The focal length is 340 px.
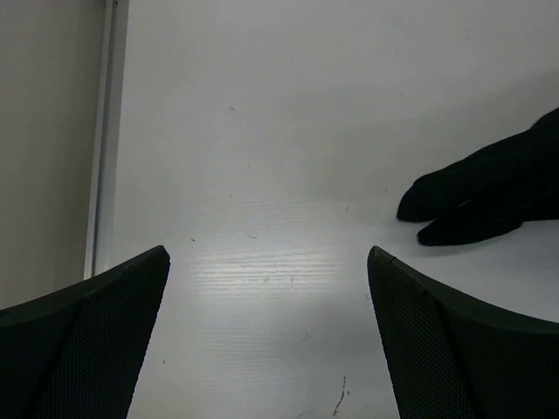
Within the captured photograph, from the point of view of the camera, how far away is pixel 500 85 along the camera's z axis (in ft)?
1.38

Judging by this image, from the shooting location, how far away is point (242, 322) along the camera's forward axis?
1.252ft

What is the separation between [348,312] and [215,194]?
208 mm

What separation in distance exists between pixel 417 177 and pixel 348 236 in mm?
109

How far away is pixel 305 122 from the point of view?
432 millimetres

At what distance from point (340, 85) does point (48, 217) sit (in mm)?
392

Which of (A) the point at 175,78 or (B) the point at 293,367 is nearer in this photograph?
(B) the point at 293,367

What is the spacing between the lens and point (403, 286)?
10.4cm

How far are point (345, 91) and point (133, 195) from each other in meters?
0.30

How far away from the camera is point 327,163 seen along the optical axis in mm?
416

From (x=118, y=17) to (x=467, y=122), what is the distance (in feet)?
1.74

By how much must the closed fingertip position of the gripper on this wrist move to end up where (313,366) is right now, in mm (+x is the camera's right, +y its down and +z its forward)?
(42, 147, 215)

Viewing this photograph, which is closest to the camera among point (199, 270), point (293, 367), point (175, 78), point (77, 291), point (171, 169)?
point (77, 291)

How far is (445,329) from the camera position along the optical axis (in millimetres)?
78

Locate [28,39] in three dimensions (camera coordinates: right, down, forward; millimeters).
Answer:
(-292, -202, 395)

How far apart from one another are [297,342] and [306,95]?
30.0 centimetres

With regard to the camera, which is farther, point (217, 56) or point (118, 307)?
point (217, 56)

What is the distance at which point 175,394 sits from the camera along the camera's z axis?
1.216ft

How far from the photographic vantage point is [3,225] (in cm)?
34.4

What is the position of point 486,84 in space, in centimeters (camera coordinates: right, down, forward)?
(25.7, -16.0, 42.1)

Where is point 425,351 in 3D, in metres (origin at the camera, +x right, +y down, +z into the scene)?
(0.038, 0.036, 0.088)

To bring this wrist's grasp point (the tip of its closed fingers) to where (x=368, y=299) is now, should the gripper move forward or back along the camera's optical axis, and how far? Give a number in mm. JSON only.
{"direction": "forward", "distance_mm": 226}

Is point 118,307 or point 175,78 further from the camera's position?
point 175,78

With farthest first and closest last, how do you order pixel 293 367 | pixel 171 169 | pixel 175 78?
pixel 175 78 > pixel 171 169 > pixel 293 367

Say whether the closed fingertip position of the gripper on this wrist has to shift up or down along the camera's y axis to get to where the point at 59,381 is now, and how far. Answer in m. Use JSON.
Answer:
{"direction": "down", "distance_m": 0.021}

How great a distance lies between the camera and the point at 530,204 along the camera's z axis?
356 mm

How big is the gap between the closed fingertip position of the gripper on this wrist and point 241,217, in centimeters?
26.4
